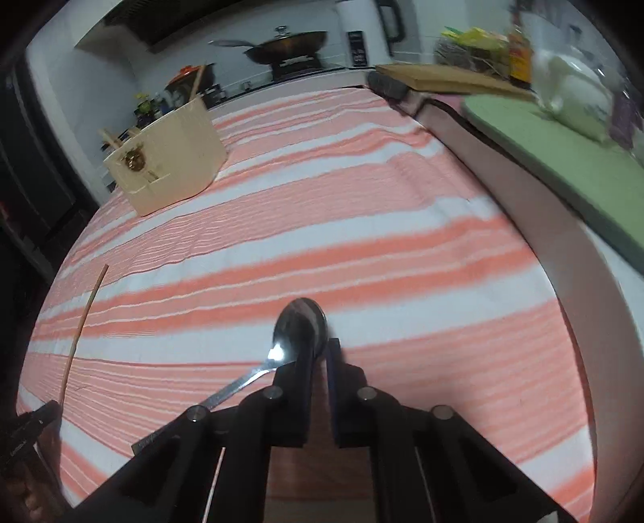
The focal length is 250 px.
[INFO] line length the surface at 389,161 to the surface at 335,339: 195 millimetres
[INFO] farther one between the surface at 215,322 and the surface at 317,369: the surface at 215,322
[INFO] more remote of the surface at 148,332 and the surface at 389,161: the surface at 389,161
[INFO] the surface at 424,309 depth (from camera): 132 millimetres
[INFO] range to the surface at 124,245: 289 millimetres
